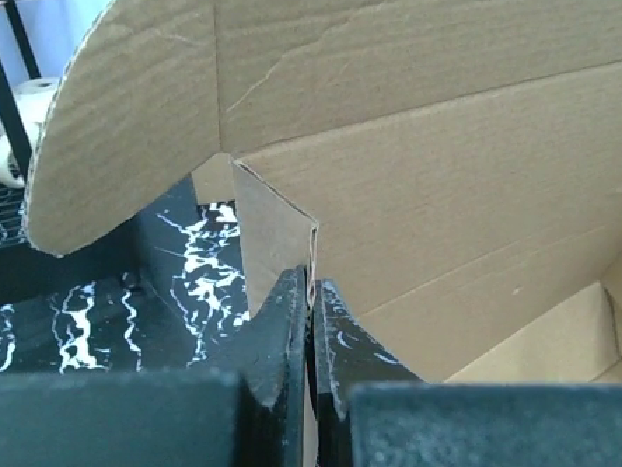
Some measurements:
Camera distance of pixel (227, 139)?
14.1 cm.

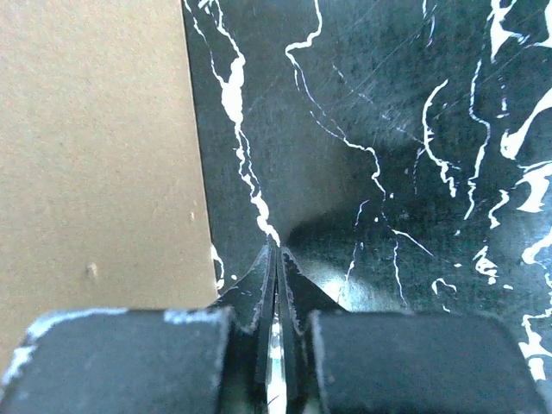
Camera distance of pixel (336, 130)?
13.6 cm.

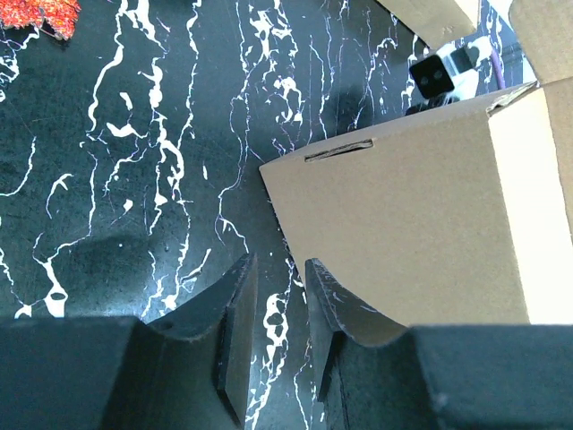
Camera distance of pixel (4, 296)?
18.3 cm.

